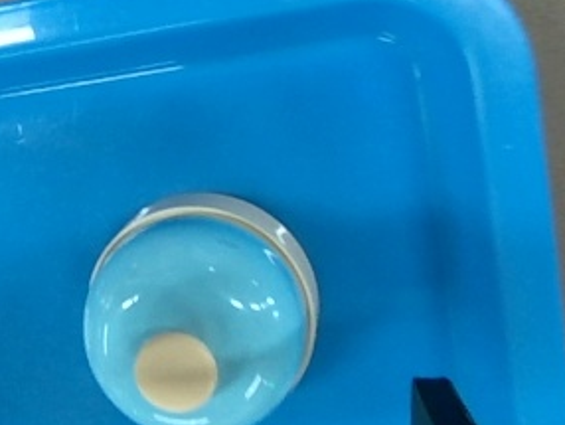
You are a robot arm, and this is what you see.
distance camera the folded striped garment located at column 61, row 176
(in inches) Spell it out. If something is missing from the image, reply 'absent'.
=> absent
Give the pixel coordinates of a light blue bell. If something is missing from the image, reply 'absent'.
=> column 198, row 319
